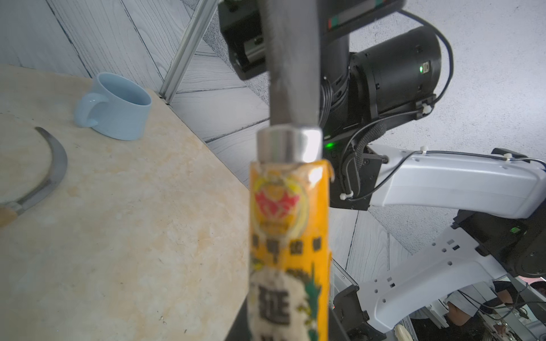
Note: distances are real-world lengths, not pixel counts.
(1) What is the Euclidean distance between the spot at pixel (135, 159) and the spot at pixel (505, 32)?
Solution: 81.8 cm.
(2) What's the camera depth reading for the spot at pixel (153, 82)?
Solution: 59.6 cm.
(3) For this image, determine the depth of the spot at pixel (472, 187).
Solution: 22.3 cm.
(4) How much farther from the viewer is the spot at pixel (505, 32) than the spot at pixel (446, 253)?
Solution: 11.9 cm.
